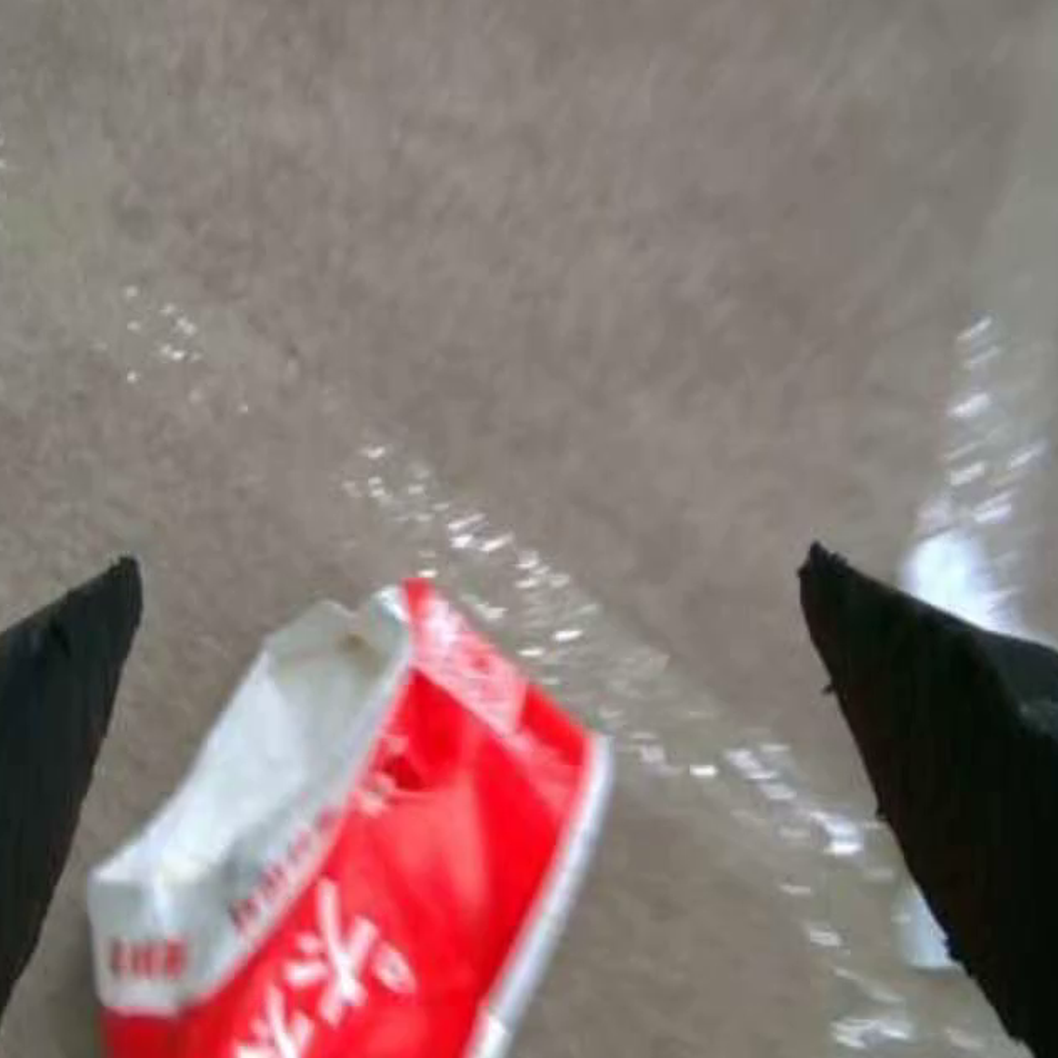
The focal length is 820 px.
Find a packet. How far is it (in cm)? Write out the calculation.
Pixel: (359, 894)
Endpoints: (164, 805), (543, 970)
Size in the image = √((543 - 164)² + (970 - 805)²) = 413 px
Physical size ≈ 10.6 cm
Depth = focal length · physical size / size in the image = 820 · 10.6 / 413 = 21.0 cm
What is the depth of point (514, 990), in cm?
21.4
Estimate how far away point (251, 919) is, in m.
0.18
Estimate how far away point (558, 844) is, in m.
0.23
